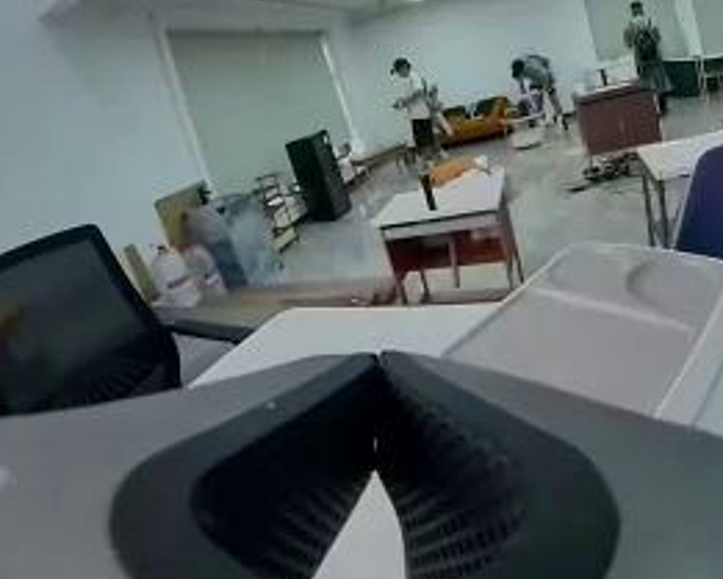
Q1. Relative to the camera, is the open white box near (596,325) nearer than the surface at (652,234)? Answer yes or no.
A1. yes

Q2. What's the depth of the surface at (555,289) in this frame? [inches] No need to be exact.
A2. 17 inches

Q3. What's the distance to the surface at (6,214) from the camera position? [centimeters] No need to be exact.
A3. 232 centimeters

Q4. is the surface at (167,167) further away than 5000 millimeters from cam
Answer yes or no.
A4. no

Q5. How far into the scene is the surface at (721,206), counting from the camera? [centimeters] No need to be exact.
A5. 58 centimeters

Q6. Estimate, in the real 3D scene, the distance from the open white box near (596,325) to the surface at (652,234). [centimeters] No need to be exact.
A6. 185 centimeters

